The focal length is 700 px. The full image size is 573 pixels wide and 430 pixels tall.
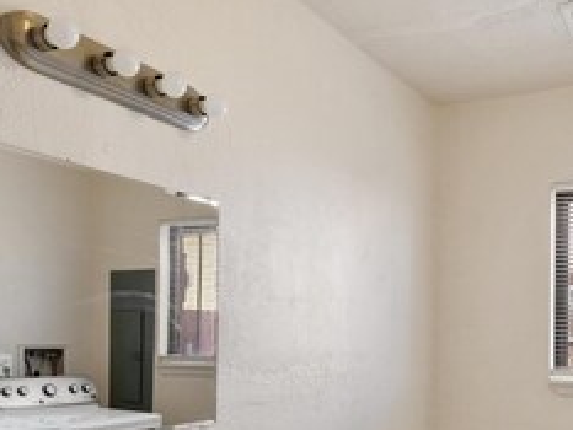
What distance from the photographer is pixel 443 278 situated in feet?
10.8

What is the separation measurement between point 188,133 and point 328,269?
0.78 m

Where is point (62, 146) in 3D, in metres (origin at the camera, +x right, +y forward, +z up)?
(-0.49, 1.66, 0.14)

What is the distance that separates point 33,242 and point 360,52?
5.44 ft

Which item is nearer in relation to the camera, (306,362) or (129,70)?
(129,70)

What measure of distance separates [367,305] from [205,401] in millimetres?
980

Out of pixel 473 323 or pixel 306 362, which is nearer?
pixel 306 362

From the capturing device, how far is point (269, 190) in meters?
2.28

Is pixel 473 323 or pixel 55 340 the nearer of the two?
pixel 55 340

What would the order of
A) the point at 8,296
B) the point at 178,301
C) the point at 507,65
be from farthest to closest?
the point at 507,65
the point at 178,301
the point at 8,296

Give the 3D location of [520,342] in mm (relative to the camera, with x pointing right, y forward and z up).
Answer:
(1049, 2999, -573)

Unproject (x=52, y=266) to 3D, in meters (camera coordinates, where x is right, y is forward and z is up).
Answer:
(-0.52, 1.66, -0.13)

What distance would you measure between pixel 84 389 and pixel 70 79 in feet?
2.30

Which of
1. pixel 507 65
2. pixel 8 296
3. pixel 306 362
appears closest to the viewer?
pixel 8 296

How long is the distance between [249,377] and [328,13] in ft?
4.28

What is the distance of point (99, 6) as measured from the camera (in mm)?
1787

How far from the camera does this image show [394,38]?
2.74m

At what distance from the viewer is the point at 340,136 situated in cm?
267

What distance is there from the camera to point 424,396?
10.1 ft

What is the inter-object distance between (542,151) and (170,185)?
1.89 meters

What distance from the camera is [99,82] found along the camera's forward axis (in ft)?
5.62

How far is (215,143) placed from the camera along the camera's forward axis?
6.81 ft

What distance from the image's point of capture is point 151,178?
6.10 ft
